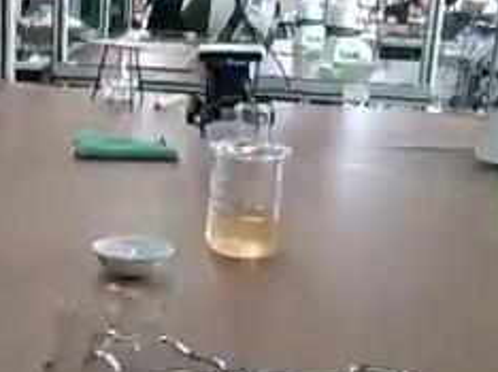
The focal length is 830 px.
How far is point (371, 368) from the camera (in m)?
0.545
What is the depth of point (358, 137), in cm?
149.8
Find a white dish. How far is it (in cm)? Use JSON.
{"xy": [126, 256], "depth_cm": 68.0}
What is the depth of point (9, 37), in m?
2.049
